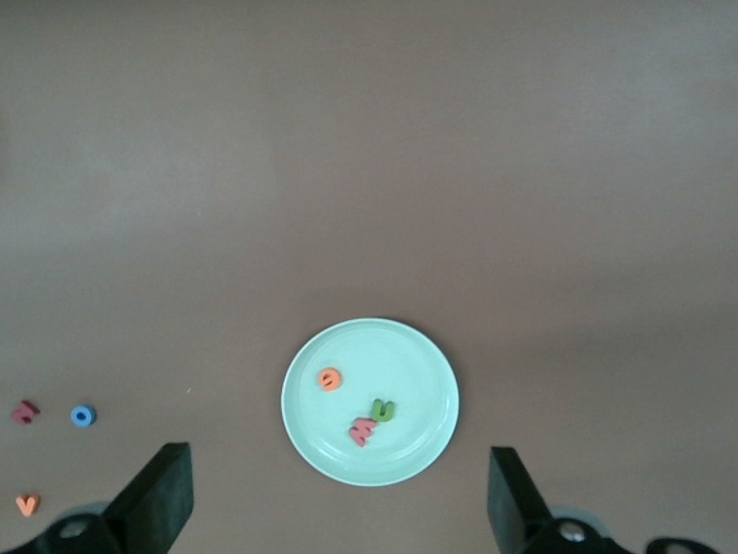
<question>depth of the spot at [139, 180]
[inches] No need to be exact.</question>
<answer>22 in</answer>
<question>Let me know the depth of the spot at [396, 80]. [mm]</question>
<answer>538 mm</answer>
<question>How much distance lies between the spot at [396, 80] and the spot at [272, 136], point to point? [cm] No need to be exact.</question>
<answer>15 cm</answer>
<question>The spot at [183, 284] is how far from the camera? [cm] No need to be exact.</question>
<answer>58 cm</answer>
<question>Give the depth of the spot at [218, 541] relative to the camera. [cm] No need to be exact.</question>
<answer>63 cm</answer>
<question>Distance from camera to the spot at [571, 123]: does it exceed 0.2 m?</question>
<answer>yes</answer>
